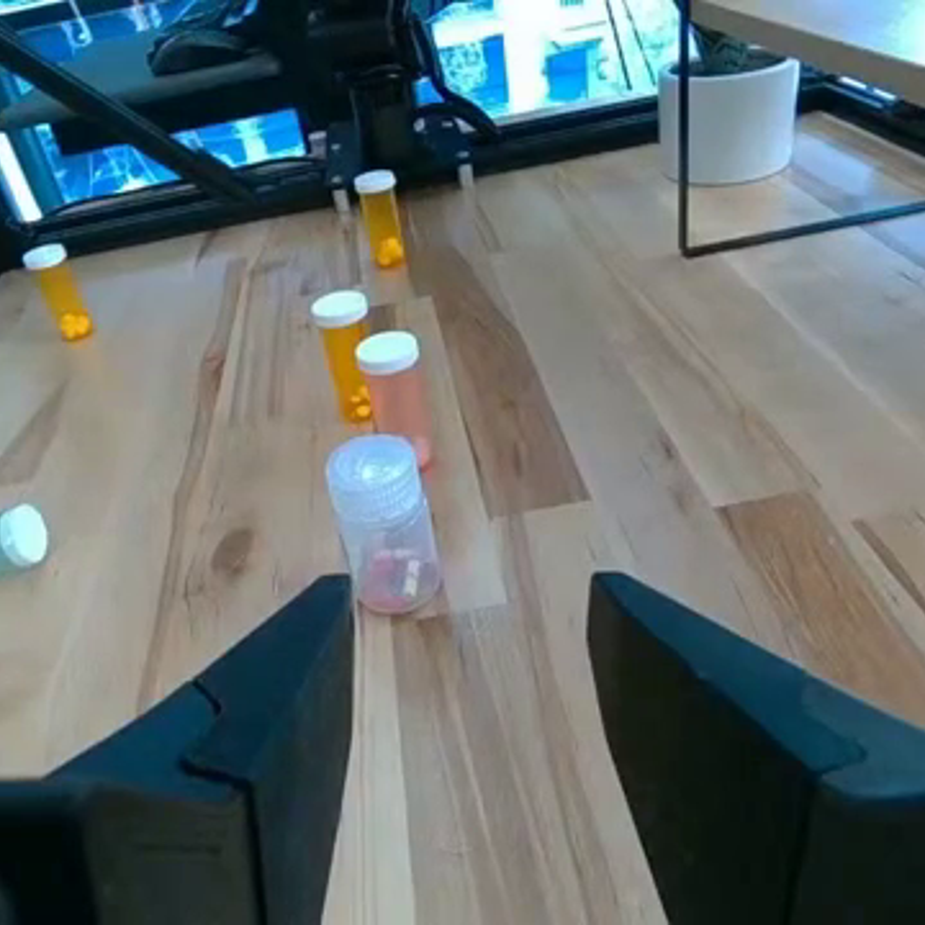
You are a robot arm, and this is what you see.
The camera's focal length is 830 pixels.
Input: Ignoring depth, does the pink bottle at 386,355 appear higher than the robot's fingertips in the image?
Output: yes
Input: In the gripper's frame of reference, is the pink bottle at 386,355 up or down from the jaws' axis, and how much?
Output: down by 2.3 centimeters
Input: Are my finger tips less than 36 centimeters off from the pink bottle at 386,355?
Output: yes
